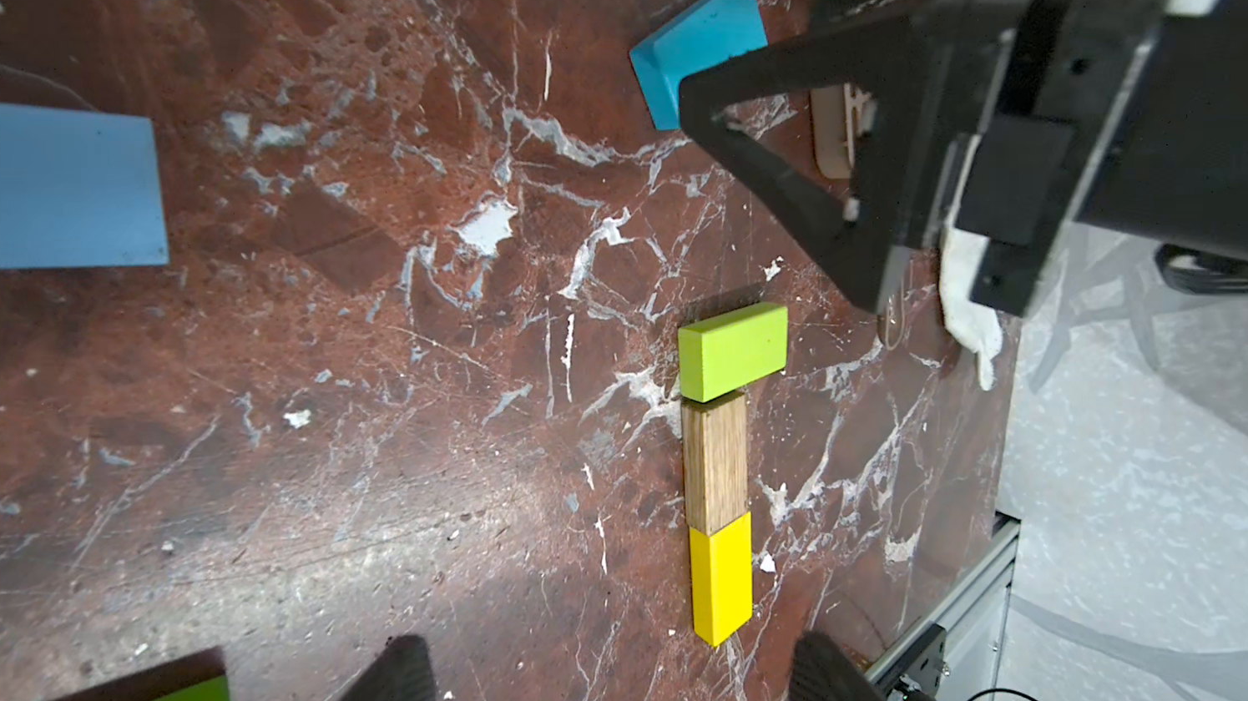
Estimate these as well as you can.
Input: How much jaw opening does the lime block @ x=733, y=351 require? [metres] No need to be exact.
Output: Looks like 0.03 m.
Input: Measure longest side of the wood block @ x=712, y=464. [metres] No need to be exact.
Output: It's 0.06 m long.
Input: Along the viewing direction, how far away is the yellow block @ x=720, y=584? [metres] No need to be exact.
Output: It's 0.27 m away.
